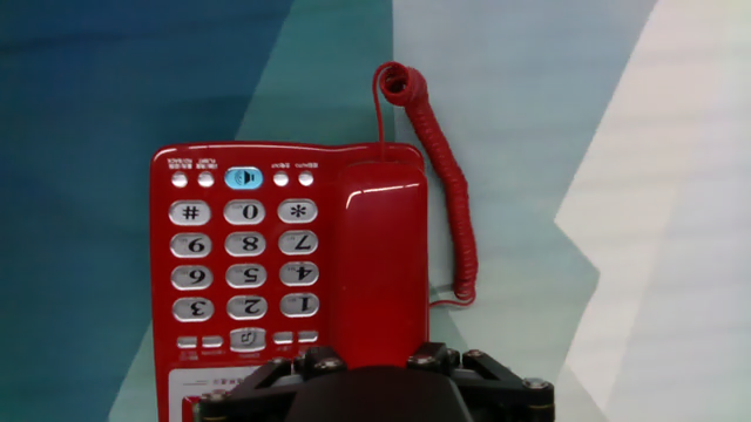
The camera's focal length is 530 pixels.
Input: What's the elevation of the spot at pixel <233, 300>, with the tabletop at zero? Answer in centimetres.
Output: 4.5 cm.
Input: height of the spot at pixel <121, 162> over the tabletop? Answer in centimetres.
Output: 0.0 cm.
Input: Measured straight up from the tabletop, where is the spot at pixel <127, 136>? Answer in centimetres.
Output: 0.0 cm.
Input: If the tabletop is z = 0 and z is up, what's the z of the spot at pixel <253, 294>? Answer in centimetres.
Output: 4.4 cm.
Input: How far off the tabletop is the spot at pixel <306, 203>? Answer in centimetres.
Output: 3.3 cm.
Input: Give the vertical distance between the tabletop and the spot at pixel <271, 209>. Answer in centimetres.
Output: 3.5 cm.
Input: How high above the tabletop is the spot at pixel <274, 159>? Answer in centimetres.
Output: 2.8 cm.
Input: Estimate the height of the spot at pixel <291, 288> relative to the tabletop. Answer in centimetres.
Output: 4.3 cm.
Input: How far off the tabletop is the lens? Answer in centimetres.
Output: 33.7 cm.
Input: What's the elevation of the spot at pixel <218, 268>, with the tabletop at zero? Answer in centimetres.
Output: 4.2 cm.
